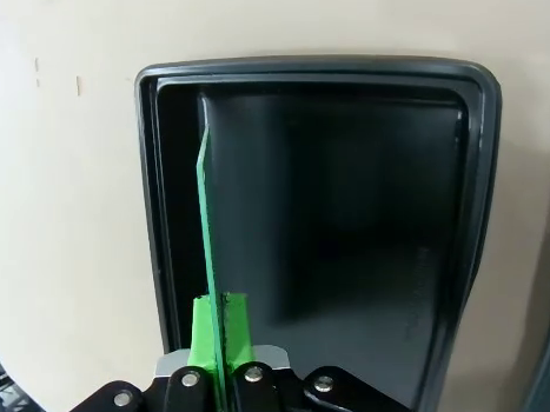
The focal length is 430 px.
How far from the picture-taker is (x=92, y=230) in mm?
270

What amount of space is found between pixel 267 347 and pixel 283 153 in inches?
3.23

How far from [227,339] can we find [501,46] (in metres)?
0.130

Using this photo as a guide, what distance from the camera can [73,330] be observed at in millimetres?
333

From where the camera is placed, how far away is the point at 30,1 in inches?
9.83

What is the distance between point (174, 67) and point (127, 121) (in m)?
0.081

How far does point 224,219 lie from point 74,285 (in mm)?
178

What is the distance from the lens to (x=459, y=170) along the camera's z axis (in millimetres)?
137

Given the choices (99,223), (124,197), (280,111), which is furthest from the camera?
(99,223)

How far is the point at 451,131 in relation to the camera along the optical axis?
0.138m

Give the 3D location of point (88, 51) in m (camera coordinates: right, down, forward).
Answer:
(-0.110, -0.093, 0.227)

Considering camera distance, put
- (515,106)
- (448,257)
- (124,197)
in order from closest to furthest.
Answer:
1. (515,106)
2. (448,257)
3. (124,197)

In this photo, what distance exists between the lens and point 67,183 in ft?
0.895

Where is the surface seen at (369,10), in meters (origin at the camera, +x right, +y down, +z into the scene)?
(0.035, -0.072, 0.143)

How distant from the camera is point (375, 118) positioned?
0.151 m

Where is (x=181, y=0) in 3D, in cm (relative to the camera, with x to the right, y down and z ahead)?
(-4.3, -9.8, 18.4)

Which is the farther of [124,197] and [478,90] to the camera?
[124,197]

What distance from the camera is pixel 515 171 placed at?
132mm

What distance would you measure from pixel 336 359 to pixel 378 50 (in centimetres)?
13.6

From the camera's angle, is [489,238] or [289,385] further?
[489,238]

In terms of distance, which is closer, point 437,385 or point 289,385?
point 289,385

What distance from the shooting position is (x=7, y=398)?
8.249 ft

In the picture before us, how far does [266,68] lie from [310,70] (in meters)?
0.016
